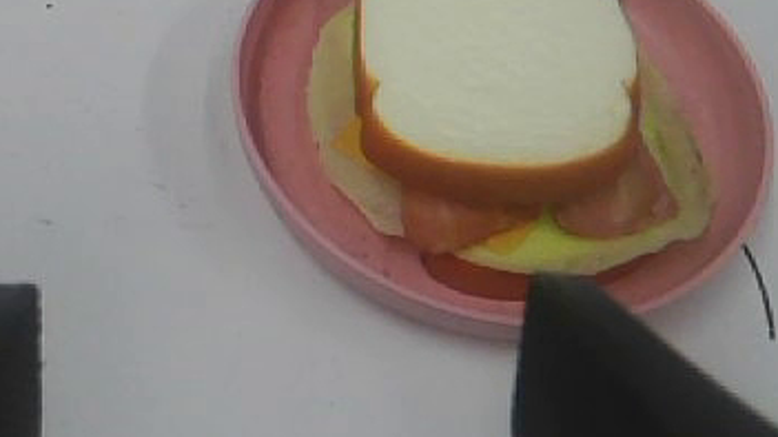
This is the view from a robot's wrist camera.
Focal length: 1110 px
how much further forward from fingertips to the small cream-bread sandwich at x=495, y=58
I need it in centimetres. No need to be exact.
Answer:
Roughly 28 cm
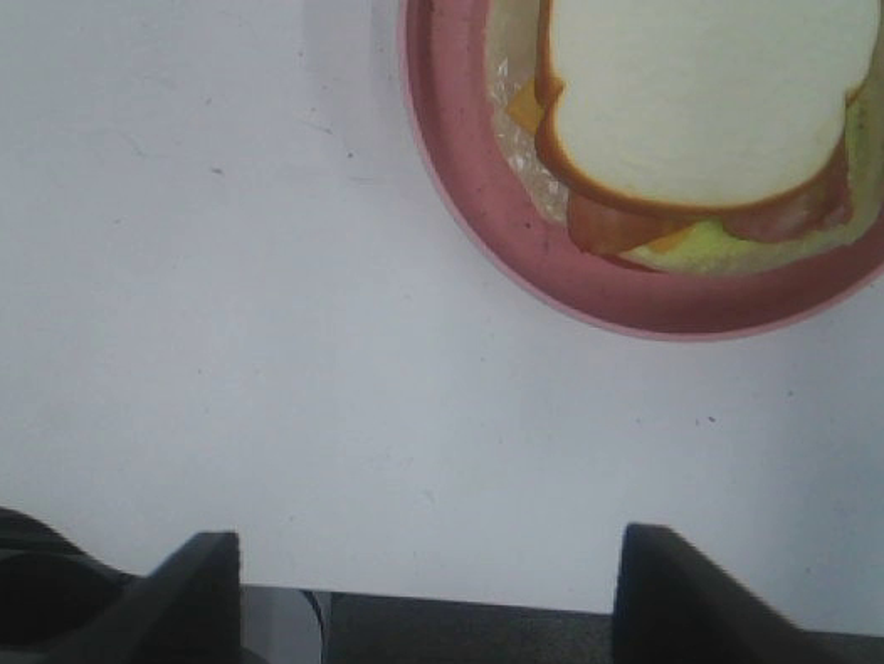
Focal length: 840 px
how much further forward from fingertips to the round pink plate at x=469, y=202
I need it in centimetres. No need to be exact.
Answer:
Roughly 21 cm
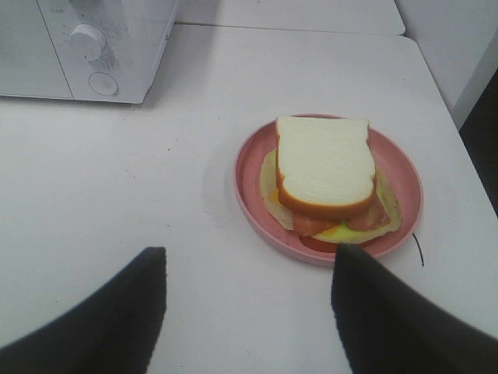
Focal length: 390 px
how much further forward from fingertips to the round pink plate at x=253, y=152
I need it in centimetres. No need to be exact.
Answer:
Roughly 33 cm
